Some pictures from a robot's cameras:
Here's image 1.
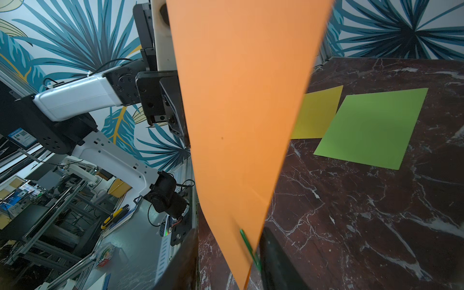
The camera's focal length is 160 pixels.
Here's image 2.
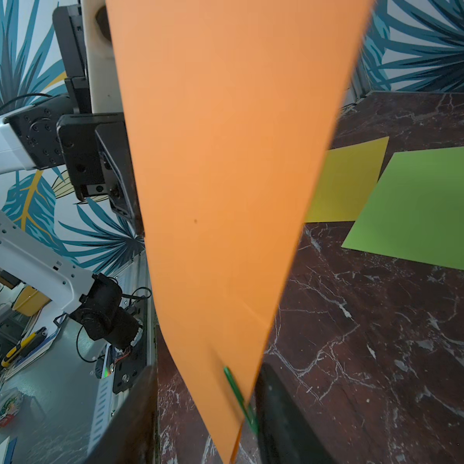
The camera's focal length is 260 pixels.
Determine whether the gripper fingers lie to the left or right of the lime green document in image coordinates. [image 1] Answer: left
